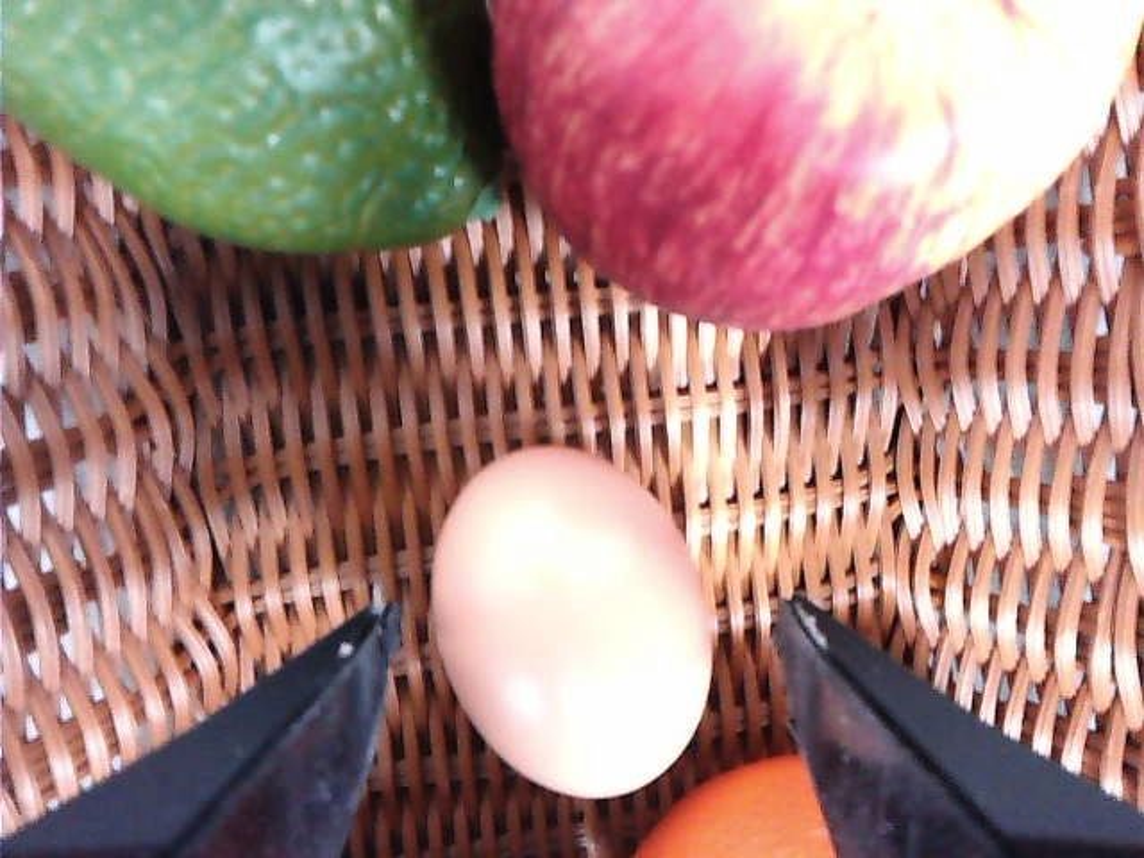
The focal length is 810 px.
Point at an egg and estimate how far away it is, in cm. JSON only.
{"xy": [574, 621], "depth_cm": 11.4}
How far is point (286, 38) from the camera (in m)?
0.09
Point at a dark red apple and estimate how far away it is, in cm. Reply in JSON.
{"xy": [760, 161], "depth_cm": 7.5}
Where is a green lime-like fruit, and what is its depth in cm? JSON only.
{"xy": [304, 126], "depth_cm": 9.4}
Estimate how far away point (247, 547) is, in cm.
15.0
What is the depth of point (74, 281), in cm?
12.5
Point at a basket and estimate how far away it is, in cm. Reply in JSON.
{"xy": [243, 433], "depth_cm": 14.6}
